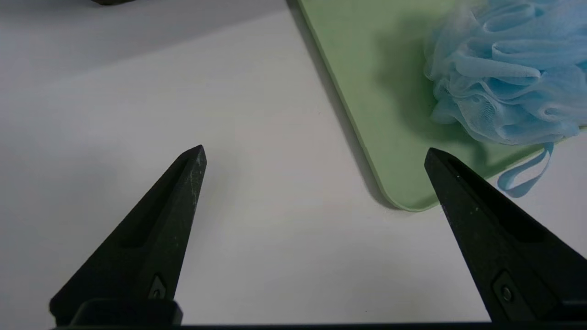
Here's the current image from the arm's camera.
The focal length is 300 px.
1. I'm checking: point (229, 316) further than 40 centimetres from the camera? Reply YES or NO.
NO
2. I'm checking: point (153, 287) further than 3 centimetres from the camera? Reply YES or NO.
YES
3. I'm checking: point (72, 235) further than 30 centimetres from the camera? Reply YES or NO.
NO
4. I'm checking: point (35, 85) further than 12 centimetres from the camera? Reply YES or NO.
YES
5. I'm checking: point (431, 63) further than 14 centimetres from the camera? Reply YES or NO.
YES
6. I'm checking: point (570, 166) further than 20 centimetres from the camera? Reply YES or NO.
YES
